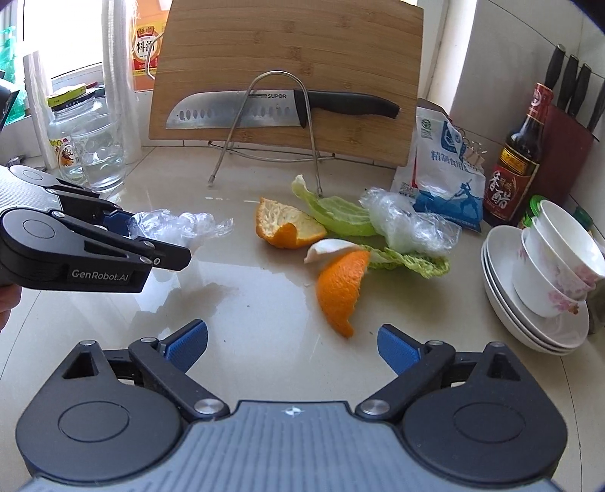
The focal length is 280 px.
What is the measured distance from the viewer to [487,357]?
0.231 ft

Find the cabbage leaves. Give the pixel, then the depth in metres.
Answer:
[340,218], 0.276 metres

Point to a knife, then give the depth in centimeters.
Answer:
(280,108), 30.8 centimeters

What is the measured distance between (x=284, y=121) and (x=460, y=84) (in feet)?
0.966

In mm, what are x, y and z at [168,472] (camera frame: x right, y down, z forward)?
(-21, 36, 34)

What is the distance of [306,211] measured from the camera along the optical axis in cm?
33.0

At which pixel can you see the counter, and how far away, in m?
(257,295), 0.243 m

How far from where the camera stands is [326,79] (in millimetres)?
298

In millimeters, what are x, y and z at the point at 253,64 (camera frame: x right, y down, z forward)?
(-50, -245, 290)

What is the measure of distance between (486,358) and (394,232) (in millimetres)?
190

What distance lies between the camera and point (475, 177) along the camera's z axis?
334mm

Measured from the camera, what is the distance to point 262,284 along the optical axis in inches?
9.92

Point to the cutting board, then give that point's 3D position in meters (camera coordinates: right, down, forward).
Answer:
(287, 47), at (-0.008, -0.267, 0.281)

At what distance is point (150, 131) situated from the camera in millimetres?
324

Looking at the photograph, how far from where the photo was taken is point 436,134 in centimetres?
33.7

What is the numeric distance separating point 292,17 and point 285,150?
0.719 feet

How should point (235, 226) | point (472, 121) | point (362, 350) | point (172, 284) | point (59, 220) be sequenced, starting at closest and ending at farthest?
point (59, 220), point (362, 350), point (172, 284), point (235, 226), point (472, 121)

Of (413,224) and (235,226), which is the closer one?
(413,224)

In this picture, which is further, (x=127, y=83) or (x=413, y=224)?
(x=127, y=83)

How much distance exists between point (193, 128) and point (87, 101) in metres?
0.213

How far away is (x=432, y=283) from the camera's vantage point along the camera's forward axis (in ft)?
0.889
